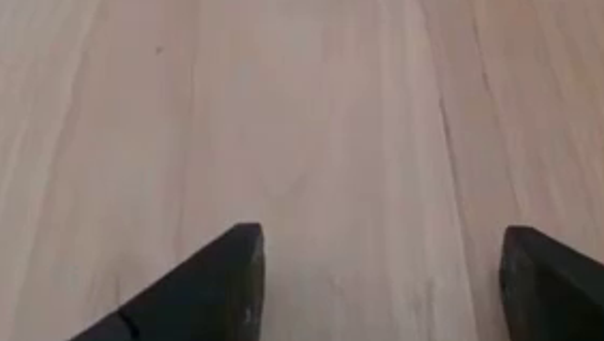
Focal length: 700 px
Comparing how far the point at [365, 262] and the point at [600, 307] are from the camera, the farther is the point at [365, 262].
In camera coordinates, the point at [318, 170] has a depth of 4.9 in.
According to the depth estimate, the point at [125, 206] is 4.8 in from the camera.
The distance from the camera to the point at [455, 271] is 4.4 in.
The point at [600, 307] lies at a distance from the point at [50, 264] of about 3.3 in.
